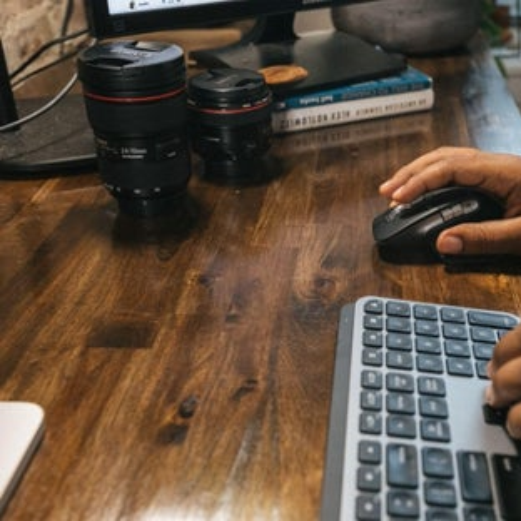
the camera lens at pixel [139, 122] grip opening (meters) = 0.08
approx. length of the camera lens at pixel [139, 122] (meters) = 0.15
